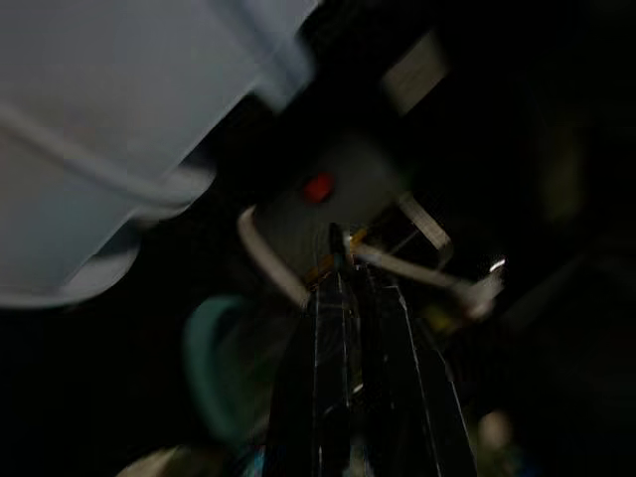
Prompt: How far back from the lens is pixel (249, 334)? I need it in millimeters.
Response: About 333 millimeters.

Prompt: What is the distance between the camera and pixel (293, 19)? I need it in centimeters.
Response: About 19.5 centimeters.

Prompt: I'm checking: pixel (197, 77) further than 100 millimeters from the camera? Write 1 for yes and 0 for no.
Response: 1

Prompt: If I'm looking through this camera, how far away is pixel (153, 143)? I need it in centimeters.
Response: About 20.2 centimeters.

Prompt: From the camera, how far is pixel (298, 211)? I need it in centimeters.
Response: About 51.0 centimeters.

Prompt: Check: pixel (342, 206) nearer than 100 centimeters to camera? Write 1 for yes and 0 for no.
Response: 1

